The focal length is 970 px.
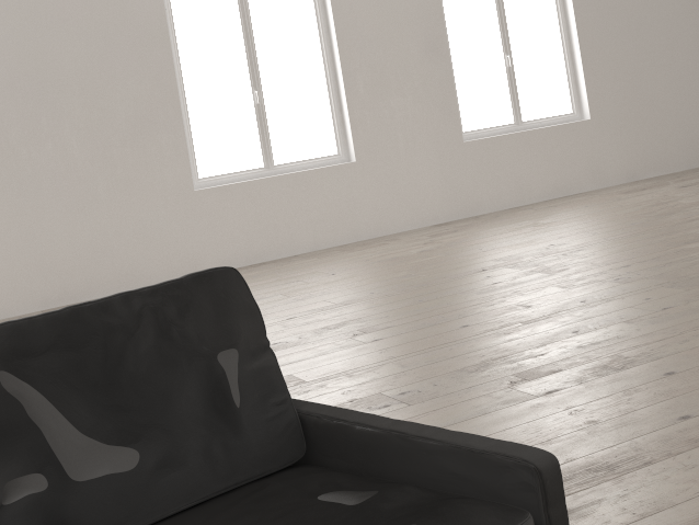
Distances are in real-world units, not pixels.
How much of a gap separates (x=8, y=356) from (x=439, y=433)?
3.05ft

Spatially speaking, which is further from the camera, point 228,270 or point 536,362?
point 536,362

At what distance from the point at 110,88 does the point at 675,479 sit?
697 cm

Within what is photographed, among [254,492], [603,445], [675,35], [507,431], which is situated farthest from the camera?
[675,35]

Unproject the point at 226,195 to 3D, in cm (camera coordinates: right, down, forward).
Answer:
(-122, -66, 950)

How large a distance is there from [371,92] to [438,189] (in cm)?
130

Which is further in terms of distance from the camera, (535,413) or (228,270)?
(535,413)

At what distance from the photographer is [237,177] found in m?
9.67

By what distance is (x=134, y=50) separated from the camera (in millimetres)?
8991

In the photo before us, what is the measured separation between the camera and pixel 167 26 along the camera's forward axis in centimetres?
911

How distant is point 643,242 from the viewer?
749cm

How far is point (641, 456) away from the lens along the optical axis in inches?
135

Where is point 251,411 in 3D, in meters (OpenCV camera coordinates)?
(-0.23, 0.35, 2.34)

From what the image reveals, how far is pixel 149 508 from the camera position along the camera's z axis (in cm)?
213

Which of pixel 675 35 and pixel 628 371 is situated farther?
pixel 675 35

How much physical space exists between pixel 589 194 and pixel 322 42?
3537mm

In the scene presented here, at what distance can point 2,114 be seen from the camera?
8.51 meters

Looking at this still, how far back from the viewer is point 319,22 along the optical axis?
997 centimetres

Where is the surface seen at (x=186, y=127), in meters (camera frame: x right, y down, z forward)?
(-1.60, -1.32, 9.41)

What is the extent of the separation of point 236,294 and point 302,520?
0.66 m

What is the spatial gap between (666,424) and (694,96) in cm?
936

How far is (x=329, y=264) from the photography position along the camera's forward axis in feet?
29.1

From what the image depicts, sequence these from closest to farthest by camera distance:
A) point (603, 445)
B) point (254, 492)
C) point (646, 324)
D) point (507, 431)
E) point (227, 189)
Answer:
point (254, 492) → point (603, 445) → point (507, 431) → point (646, 324) → point (227, 189)
